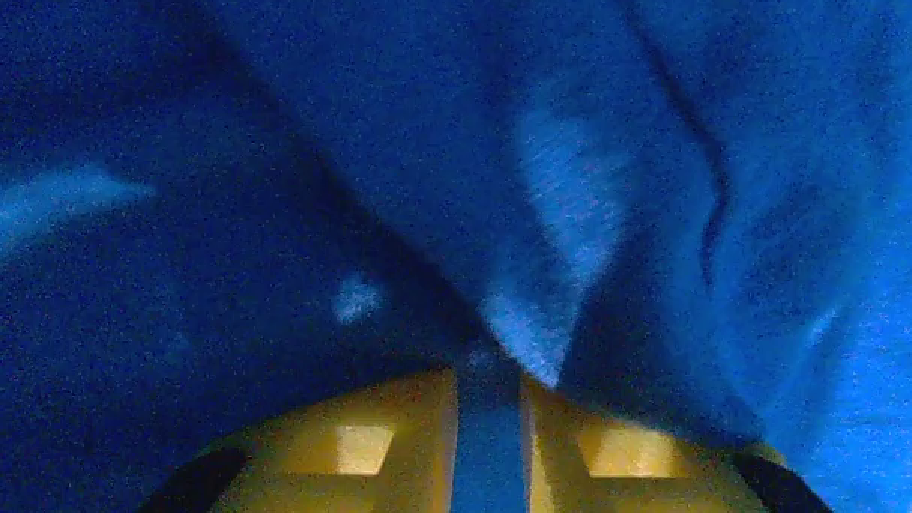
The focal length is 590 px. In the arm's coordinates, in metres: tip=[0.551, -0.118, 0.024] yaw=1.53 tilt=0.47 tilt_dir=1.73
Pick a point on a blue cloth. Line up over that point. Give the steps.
Blue cloth: pixel (589, 97)
Spot straight below the gripper: (488, 390)
Offset right in the picture ~ 0.011 m
Offset up in the picture ~ 0.047 m
Picture right, in the arm's axes = (cos(yaw), sin(yaw)) = (cos(1.53), sin(1.53)) = (0.041, 0.999)
Picture up, in the arm's axes = (-sin(yaw), cos(yaw)) = (-0.999, 0.041)
Move = offset right * picture right + offset up * picture up = 0.011 * (0.041, 0.999) + 0.047 * (-0.999, 0.041) = (-0.047, 0.013) m
New position = tip + move = (0.551, -0.118) + (-0.047, 0.013) = (0.504, -0.105) m
Distance to move = sqrt((-0.047)**2 + 0.013**2) = 0.049 m
Lined up before moving (within 0.02 m)? 0.049 >= 0.02, so no
